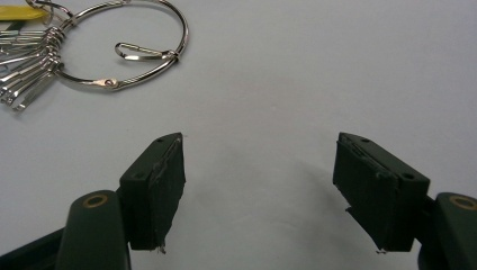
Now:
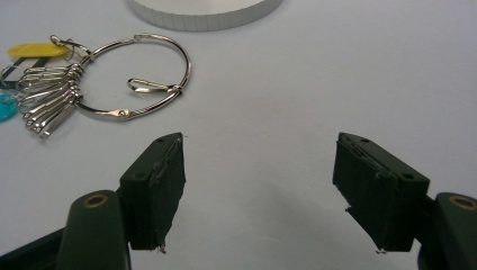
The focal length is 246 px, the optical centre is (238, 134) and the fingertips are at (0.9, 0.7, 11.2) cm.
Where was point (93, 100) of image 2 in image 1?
[76, 69]
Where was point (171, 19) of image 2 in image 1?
out of view
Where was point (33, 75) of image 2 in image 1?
[4, 39]
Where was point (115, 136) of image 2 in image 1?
[101, 109]
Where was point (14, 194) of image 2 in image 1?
out of view
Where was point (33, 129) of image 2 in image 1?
[4, 101]
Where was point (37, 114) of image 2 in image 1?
[9, 83]
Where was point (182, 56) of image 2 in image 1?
[178, 19]
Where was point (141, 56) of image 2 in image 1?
[131, 20]
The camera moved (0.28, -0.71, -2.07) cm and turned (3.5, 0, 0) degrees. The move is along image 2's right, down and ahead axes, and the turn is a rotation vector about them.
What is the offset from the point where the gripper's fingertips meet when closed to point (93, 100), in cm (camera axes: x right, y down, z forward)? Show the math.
In image 1: (76, 69)
Lens distortion: small
With the camera's turn undone = (76, 69) rotated by (-3.5, 0, 0) degrees = (78, 85)
Shift in x = 78 − 93 = -15 px
Pixels from centre = 78 − 238 = -160 px
Depth = (focal length × move right − pixels from centre × move ahead) / shift = (246 × 0.28 − (-160) × (-2.07)) / (-15) = (68.88 − 331.2) / (-15) = -262.32 / (-15) = 17.5 cm
Right of the camera = (x − centre x) × depth / focal length = (93 − 238) × 17.5 / 246 = -10.3 cm
Down from the camera = (y − centre y) × depth / focal length = (100 − 134) × 17.5 / 246 = -2.4 cm
Offset = (right, down, depth) − fingertips = (-10.3, -2.4, 17.5) − (0.9, 0.7, 11.2) = (-11.2, -3.1, 6.3) cm
Between the fingers? no
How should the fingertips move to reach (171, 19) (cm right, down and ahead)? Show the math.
In image 1: out of view, so can't triangulate
Depth by eye ≈ 21.2 cm
Right of the camera = (x − centre x) × depth / focal length = (171 − 238) × 21.2 / 246 = -5.8 cm
Down from the camera = (y − centre y) × depth / focal length = (19 − 134) × 21.2 / 246 = -9.9 cm
Offset = (right, down, depth) − fingertips = (-5.8, -9.9, 21.2) − (0.9, 0.7, 11.2) = (-6.7, -10.6, 10.0) cm
Between the fingers? no
